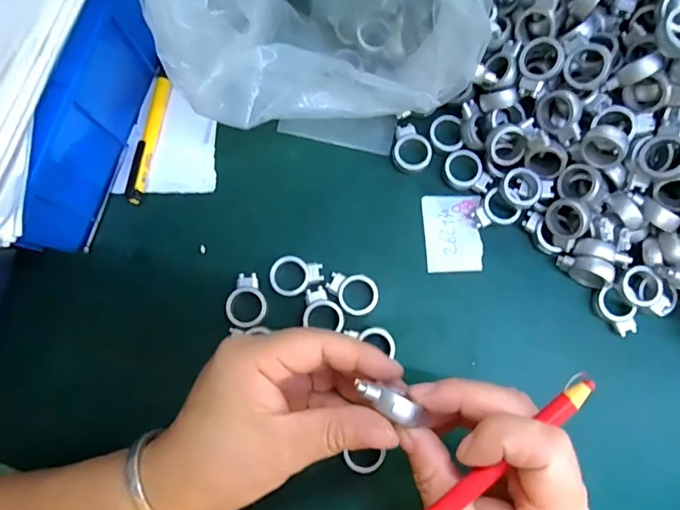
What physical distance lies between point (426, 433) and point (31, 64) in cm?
24.6

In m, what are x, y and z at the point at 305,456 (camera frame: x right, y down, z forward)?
(-0.015, 0.087, 0.203)

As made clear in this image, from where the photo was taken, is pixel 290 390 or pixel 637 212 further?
pixel 637 212

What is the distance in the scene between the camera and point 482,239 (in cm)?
31.3

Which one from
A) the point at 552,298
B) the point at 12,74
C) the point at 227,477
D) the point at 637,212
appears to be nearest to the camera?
the point at 227,477

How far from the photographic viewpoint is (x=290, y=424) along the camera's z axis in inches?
8.01

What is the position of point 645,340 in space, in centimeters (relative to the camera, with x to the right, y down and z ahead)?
(19.9, 5.6, 29.7)

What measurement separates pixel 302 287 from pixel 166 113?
0.508ft

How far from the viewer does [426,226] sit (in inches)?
12.48

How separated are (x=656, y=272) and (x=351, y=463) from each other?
226mm

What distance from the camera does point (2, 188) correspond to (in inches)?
8.68

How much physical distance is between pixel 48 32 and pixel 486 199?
25.7cm

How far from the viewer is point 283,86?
0.868 feet

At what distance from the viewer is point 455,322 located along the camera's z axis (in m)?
0.305

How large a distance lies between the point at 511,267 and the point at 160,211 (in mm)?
241

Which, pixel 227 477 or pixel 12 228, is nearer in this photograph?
pixel 227 477

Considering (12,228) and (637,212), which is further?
(637,212)

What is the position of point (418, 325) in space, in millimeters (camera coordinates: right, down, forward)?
(51, 46, 302)

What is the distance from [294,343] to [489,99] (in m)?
0.209

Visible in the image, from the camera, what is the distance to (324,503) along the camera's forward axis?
288mm

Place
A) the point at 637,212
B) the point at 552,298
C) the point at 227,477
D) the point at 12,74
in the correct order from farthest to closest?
the point at 552,298
the point at 637,212
the point at 12,74
the point at 227,477

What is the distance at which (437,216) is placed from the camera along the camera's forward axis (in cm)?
31.8

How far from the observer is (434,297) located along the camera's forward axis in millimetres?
307
